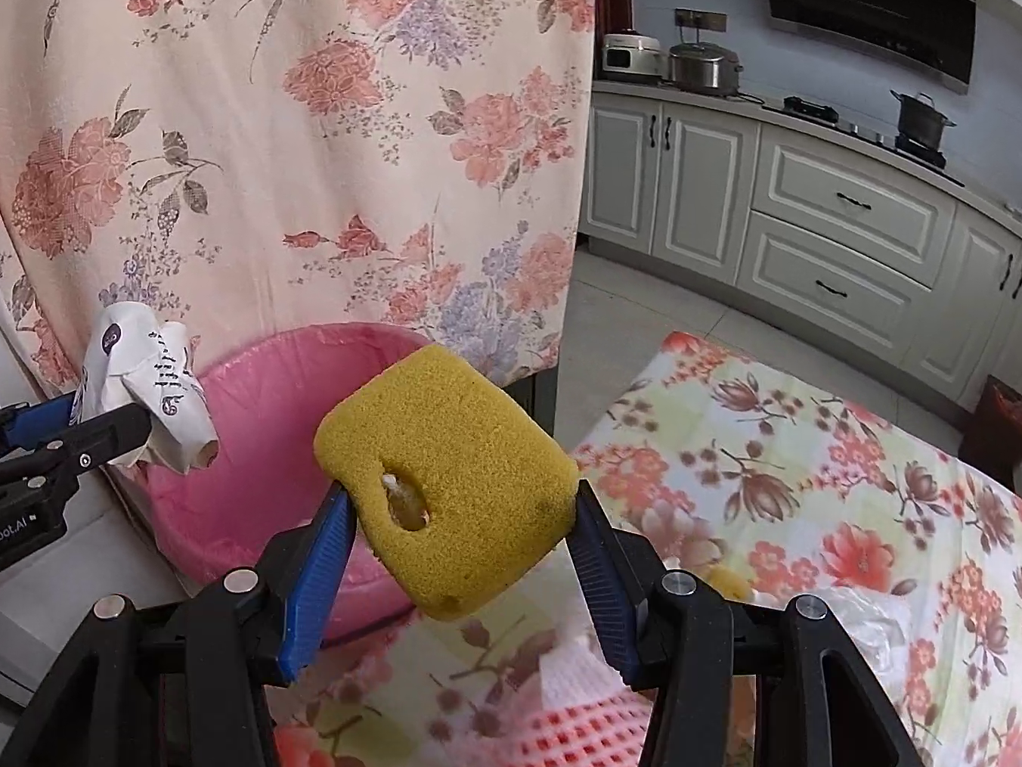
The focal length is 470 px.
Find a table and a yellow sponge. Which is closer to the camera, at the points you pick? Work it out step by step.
Table: pixel (834, 482), depth ~ 29.0 cm
Yellow sponge: pixel (448, 476), depth ~ 11.3 cm
Comparison: 11.3 < 29.0
Closer to the camera: yellow sponge
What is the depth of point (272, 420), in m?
0.410
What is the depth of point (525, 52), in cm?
44.8
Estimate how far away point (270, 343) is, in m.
0.380
